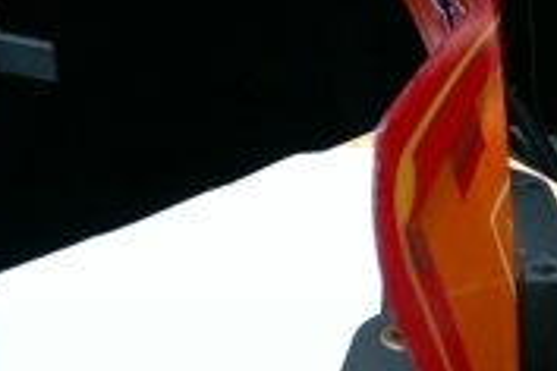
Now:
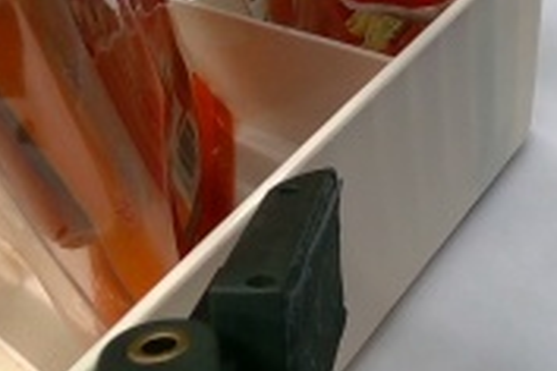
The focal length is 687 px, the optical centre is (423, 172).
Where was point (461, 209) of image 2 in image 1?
out of view
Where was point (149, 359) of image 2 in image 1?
on the gripper
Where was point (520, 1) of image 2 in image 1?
out of view
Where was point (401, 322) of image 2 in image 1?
out of view
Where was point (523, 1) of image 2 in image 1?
out of view
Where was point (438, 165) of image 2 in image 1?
out of view
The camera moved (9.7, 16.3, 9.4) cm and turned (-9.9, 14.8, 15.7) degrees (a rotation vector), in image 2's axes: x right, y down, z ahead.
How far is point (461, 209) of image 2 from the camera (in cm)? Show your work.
Match in image 1: out of view, so can't triangulate
Estimated depth ≈ 22.6 cm
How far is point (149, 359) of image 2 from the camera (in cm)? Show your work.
Match in image 1: it moves with the camera, so can't triangulate
Estimated depth ≈ 6.4 cm
